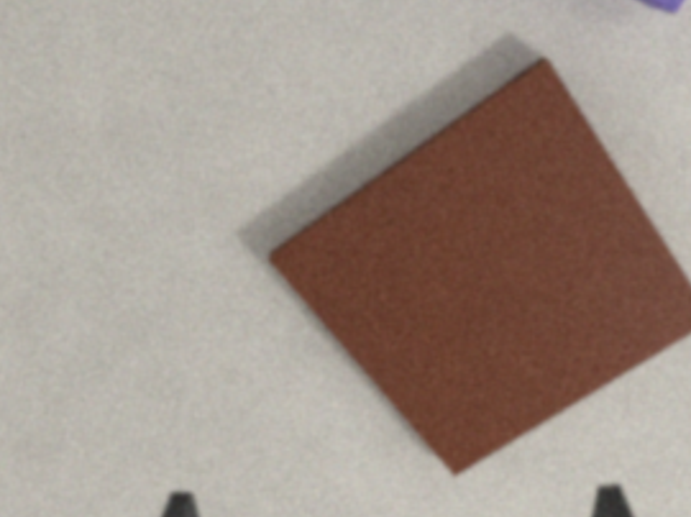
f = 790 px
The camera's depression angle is 68 deg.
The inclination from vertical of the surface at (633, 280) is 90 deg.
